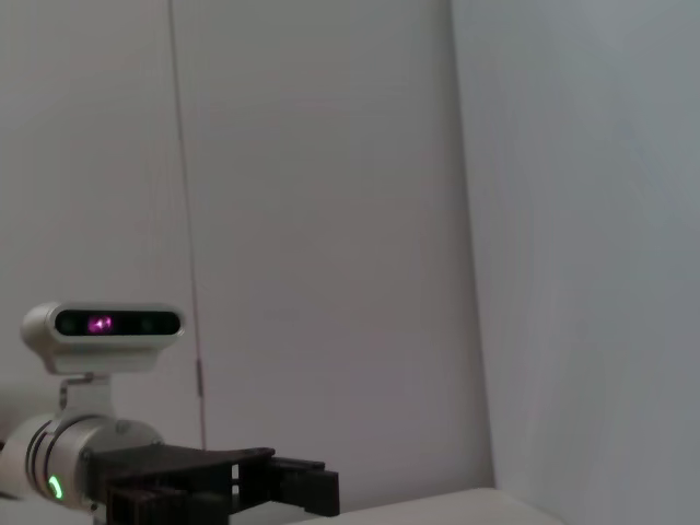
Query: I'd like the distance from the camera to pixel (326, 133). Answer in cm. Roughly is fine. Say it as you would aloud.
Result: eighty-one centimetres
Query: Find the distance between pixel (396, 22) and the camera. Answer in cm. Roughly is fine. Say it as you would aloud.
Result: eighty-three centimetres
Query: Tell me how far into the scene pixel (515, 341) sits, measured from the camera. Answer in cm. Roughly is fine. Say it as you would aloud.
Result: eighty centimetres
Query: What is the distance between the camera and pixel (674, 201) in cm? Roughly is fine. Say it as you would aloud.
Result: fifty-seven centimetres
